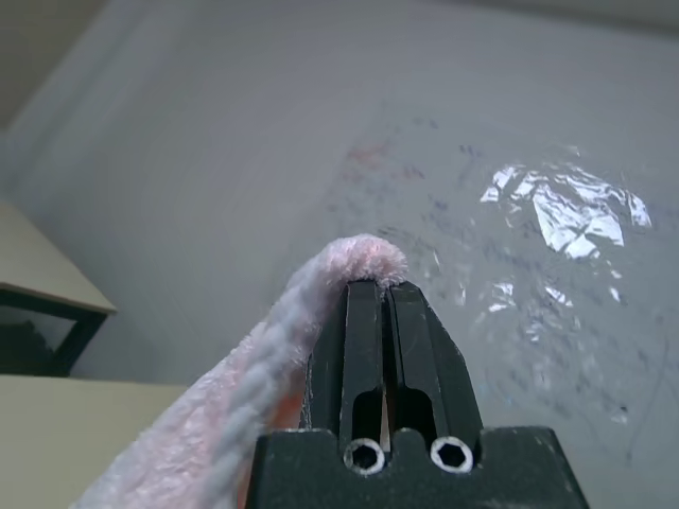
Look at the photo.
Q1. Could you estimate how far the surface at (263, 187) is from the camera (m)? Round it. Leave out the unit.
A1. 1.7

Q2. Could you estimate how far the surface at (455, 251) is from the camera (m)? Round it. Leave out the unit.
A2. 1.3

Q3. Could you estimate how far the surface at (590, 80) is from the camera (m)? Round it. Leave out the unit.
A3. 1.3

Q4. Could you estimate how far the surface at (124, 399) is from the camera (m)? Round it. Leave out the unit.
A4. 0.9

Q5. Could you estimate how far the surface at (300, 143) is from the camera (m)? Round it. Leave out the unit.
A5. 1.7

